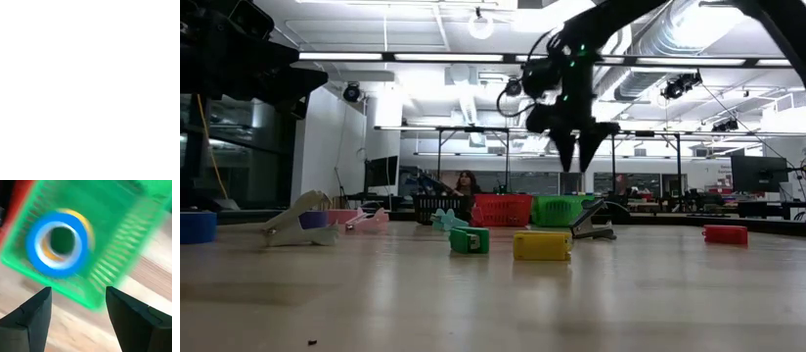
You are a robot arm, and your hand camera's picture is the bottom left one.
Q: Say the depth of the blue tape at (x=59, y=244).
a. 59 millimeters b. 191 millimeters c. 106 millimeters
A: b
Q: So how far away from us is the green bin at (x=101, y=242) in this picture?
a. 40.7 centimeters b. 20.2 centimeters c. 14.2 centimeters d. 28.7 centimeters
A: b
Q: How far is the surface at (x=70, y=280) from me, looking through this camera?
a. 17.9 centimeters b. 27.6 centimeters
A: a
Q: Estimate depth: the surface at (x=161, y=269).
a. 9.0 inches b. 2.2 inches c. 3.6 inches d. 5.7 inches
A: a
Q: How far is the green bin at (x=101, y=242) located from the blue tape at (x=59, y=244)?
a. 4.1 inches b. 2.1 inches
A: b
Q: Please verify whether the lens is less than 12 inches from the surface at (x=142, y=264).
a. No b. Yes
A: b
